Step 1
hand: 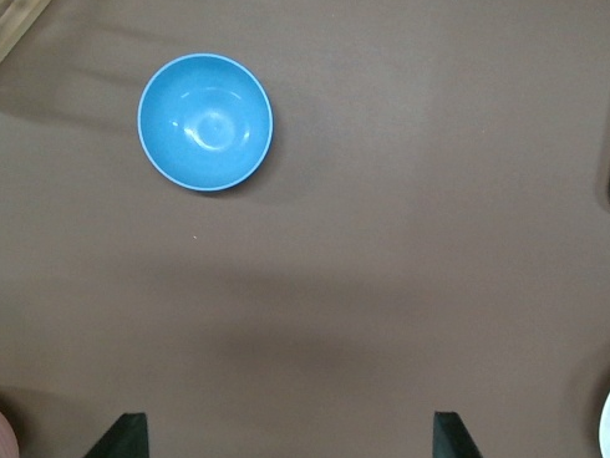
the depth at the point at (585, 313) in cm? 55.4 cm
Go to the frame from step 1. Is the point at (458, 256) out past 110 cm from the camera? no
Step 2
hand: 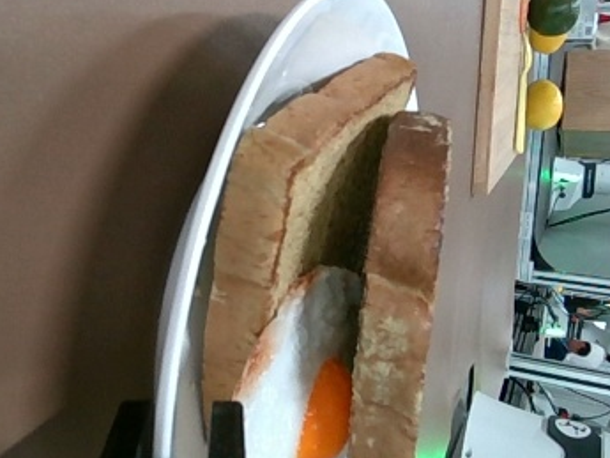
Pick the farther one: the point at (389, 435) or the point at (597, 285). the point at (597, 285)
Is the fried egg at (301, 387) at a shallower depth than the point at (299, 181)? no
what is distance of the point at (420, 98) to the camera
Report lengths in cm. 46.0 cm
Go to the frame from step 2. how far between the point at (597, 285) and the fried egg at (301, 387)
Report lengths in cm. 193.6 cm
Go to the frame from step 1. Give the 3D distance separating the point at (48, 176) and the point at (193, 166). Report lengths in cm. 16.9 cm
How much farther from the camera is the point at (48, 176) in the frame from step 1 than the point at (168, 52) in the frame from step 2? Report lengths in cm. 37.1 cm
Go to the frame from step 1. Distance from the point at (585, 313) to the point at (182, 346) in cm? 47.8 cm
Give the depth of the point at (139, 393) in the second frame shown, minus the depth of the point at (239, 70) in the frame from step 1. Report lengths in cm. -30.5 cm
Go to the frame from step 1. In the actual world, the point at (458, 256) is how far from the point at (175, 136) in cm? 34.2 cm
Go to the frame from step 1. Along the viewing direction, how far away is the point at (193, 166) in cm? 52.1 cm
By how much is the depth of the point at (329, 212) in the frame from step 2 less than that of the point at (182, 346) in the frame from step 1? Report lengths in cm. 37.2 cm
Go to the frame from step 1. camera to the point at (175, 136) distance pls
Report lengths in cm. 51.8 cm
